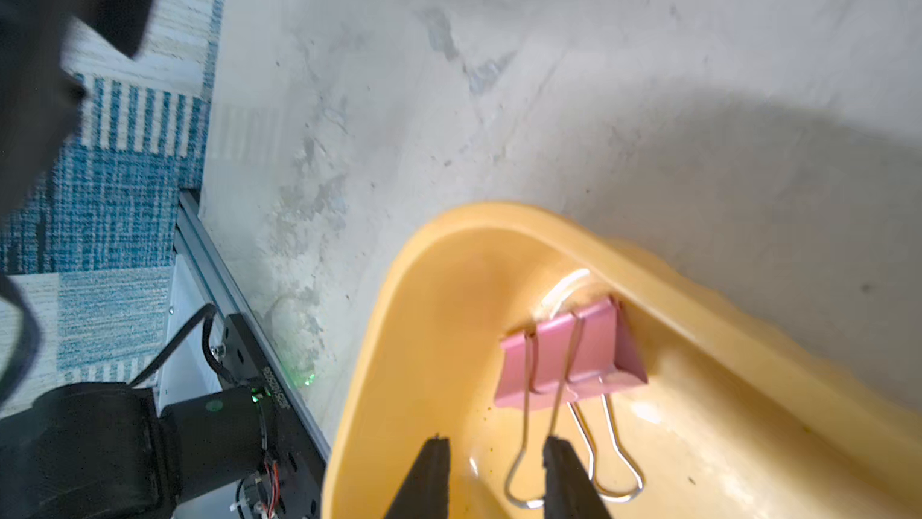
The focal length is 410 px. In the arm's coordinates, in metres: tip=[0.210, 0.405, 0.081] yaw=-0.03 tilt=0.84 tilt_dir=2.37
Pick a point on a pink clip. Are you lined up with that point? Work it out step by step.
Pink clip: at (608, 365)
Where the gripper would land if it went straight down: (609, 399)
Gap right in the picture ≈ 0.009 m
Gap up in the picture ≈ 0.016 m
Picture right, in the arm's axes = (cos(yaw), sin(yaw)) = (cos(-0.03), sin(-0.03)) = (1.000, -0.030)
Picture up, in the arm's axes = (-sin(yaw), cos(yaw)) = (0.030, 1.000)
Move = gap right × picture right + gap up × picture up = 0.009 × (1.000, -0.030) + 0.016 × (0.030, 1.000) = (0.009, 0.016) m
New position = tip + move = (0.210, 0.405) + (0.009, 0.016) = (0.219, 0.421) m
Distance to move = √(0.009² + 0.016²) = 0.018 m
Lined up (within 0.02 m)? 0.018 < 0.02, so yes
